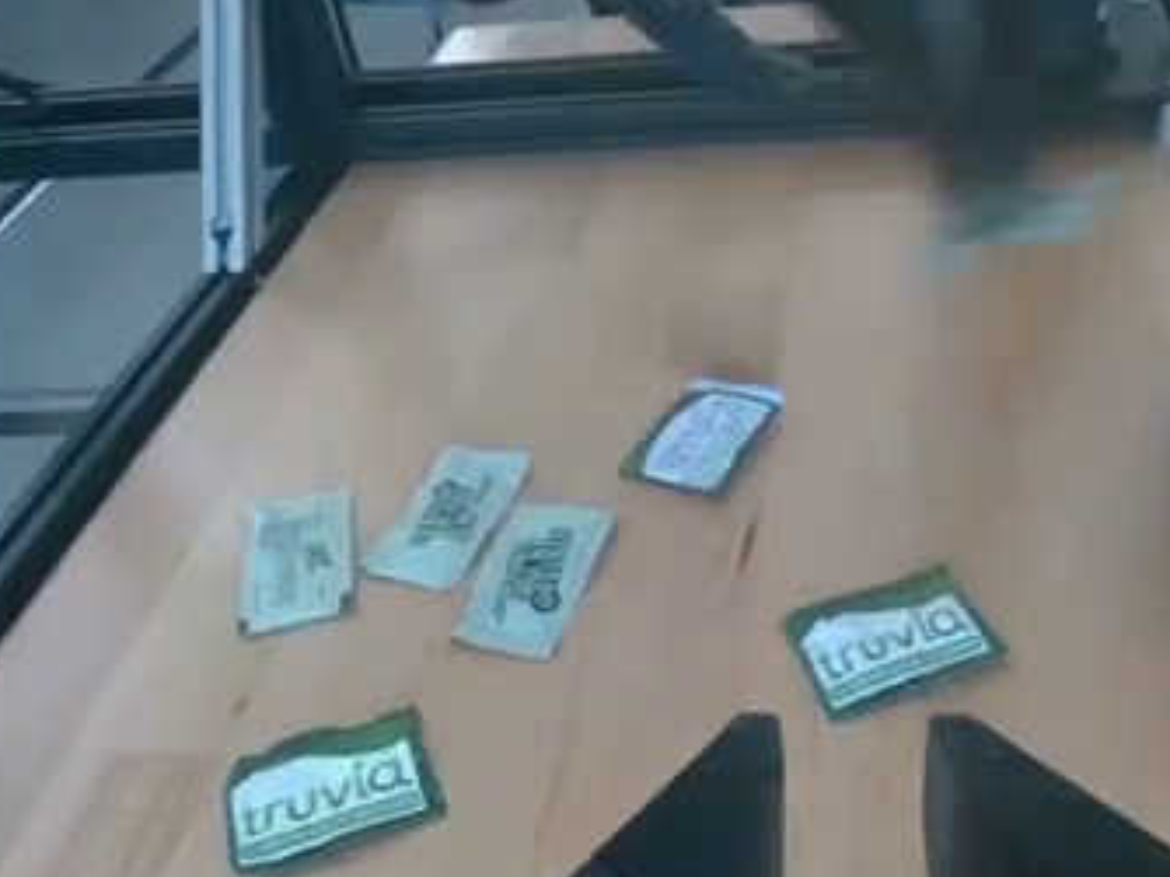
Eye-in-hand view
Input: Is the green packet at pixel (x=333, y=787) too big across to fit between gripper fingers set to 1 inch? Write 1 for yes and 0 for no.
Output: 1
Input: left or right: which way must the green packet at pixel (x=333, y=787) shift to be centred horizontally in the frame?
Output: right
